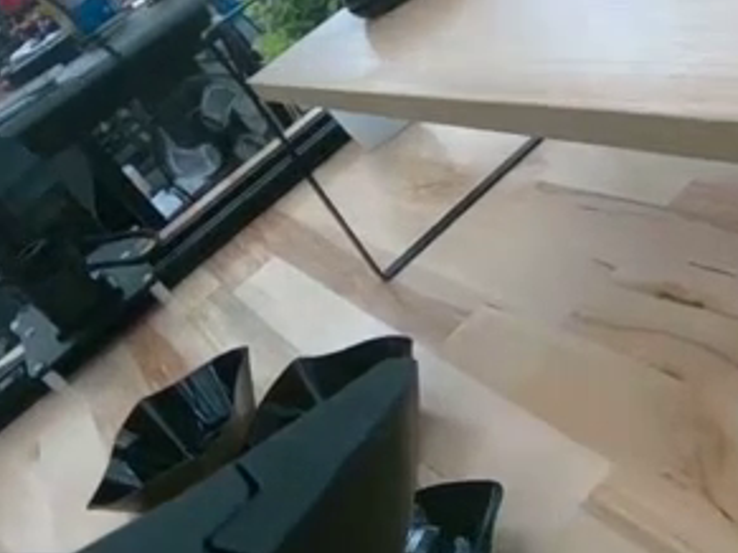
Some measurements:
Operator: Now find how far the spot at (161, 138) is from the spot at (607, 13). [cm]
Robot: 109.5 cm
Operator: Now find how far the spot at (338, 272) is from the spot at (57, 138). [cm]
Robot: 71.8 cm
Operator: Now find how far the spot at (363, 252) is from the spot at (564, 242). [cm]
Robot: 16.2 cm
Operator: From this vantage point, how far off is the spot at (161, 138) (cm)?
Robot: That's 125.8 cm.
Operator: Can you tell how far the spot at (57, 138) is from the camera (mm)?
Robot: Roughly 1150 mm.
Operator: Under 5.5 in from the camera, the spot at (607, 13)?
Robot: No
